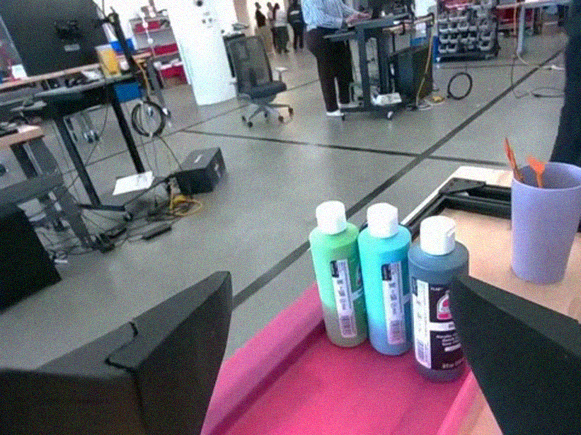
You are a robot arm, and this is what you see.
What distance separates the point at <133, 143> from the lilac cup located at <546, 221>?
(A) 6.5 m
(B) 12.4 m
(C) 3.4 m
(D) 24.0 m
(C)

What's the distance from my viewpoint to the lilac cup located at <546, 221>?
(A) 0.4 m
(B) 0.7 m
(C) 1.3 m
(A)

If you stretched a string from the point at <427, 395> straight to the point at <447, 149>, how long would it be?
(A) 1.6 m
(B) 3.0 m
(B)

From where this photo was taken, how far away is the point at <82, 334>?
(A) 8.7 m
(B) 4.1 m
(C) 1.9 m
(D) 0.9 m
(C)

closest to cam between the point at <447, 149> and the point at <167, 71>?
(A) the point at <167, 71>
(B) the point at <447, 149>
(B)

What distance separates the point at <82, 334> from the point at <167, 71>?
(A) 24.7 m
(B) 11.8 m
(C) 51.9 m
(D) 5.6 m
(D)

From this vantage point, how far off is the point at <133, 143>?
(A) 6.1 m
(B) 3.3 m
(B)

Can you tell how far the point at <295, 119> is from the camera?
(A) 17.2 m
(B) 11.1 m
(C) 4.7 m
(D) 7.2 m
(C)

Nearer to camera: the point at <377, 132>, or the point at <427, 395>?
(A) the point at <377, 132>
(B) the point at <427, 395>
(B)

